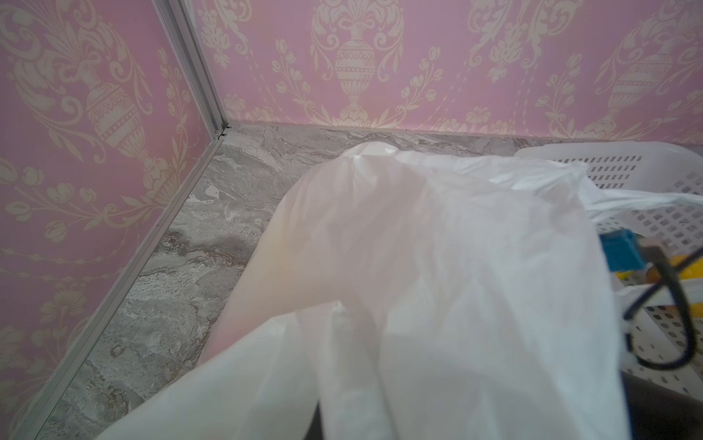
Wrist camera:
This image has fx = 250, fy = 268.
The spot at pixel 88,258 from the spot at pixel 69,35, distance?
a. 6.7 cm b. 26.1 cm c. 13.3 cm
-> b. 26.1 cm
the depth at the spot at pixel 69,35?
a. 10.1 cm b. 17.4 cm c. 29.8 cm d. 51.2 cm
-> c. 29.8 cm
From this vantage point, how far off is the spot at pixel 190,240?
a. 20.4 cm b. 36.6 cm
-> b. 36.6 cm
Can you see whether the spot at pixel 403,96 or the spot at pixel 153,74 is farther from the camera?
a. the spot at pixel 153,74 b. the spot at pixel 403,96
-> b. the spot at pixel 403,96
Relative to the camera, is the spot at pixel 463,135 farther off than the spot at pixel 88,258?
a. No b. Yes
-> b. Yes
What's the camera depth reading for the spot at pixel 229,272?
a. 33.5 cm b. 64.9 cm
-> a. 33.5 cm
Tell me how far it is between the spot at pixel 463,135 and the spot at pixel 190,240.
a. 32.7 cm b. 96.7 cm c. 56.2 cm
-> c. 56.2 cm
distance from the spot at pixel 403,96 to the spot at pixel 153,74?
a. 46.7 cm b. 23.8 cm
-> a. 46.7 cm
